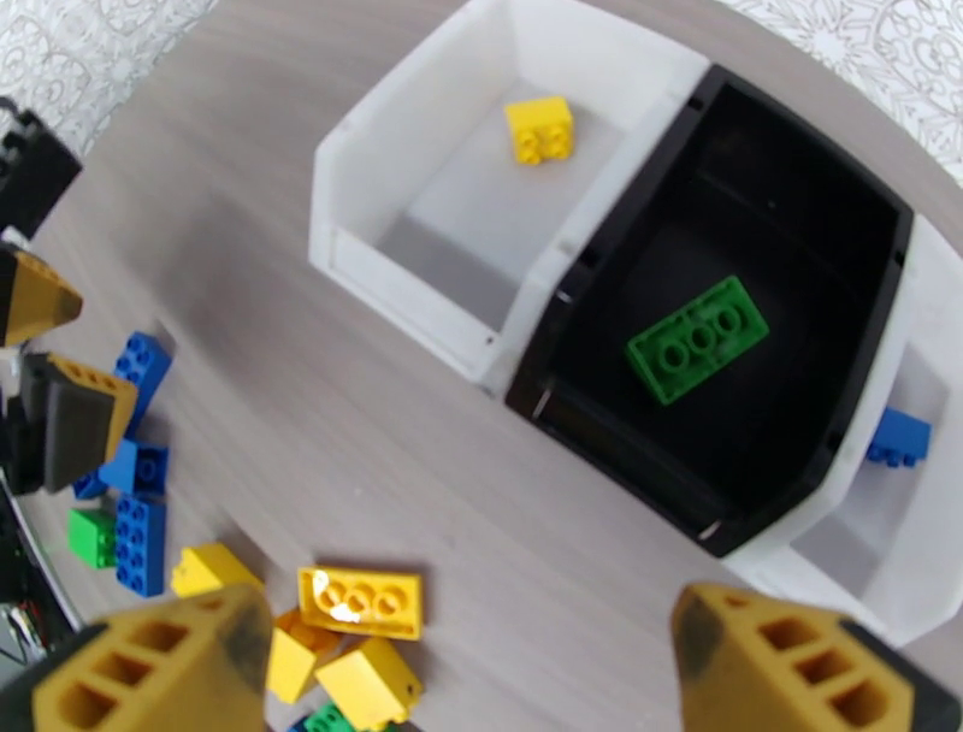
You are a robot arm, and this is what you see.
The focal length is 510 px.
> If the arm must stay on the far side of the blue brick at pixel (142, 364) from the green brick at pixel (707, 334), which side of the blue brick at pixel (142, 364) should it be on, left or right?
left
> For someone looking through this camera's viewfinder, is the blue lego at pixel (142, 519) on their left or right?
left
> If my eyes are on the green brick at pixel (707, 334) and I'm where the camera is, should I glance left or right to spot the blue lego at pixel (142, 519)?
left
